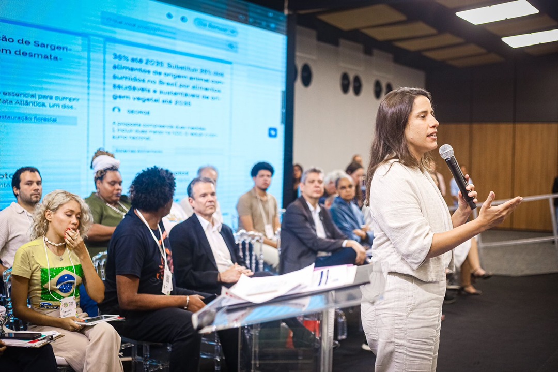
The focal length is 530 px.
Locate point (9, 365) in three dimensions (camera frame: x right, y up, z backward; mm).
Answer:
(-1109, -735, -2182)

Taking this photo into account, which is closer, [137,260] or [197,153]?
[137,260]

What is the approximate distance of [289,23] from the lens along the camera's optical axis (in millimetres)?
5449

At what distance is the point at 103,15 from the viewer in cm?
384

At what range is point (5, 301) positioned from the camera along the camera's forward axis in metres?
2.73

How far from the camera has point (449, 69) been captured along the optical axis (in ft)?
23.4

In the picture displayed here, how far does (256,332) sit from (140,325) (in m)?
0.73

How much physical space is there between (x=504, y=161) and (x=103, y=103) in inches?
215

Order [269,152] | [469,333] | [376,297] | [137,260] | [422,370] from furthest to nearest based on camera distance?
[269,152], [469,333], [137,260], [422,370], [376,297]

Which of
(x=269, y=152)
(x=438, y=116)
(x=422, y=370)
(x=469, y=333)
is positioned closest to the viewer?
(x=422, y=370)

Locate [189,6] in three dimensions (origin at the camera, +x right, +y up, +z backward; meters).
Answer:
(-0.75, 1.51, -4.48)

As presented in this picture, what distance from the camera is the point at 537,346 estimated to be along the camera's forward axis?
12.9 ft

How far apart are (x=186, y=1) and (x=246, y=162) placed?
1535 mm

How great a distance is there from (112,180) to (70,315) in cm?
126

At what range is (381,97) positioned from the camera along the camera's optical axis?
9797mm

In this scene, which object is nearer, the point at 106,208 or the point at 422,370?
the point at 422,370

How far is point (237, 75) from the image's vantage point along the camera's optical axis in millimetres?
4934

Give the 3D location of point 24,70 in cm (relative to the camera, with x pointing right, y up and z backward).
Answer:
(-162, 74, -338)

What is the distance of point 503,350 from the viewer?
384cm

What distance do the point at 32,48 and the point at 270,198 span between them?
249cm

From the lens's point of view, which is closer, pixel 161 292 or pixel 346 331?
pixel 161 292

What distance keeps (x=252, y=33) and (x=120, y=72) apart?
1.57 m

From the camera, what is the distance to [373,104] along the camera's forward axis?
32.1ft
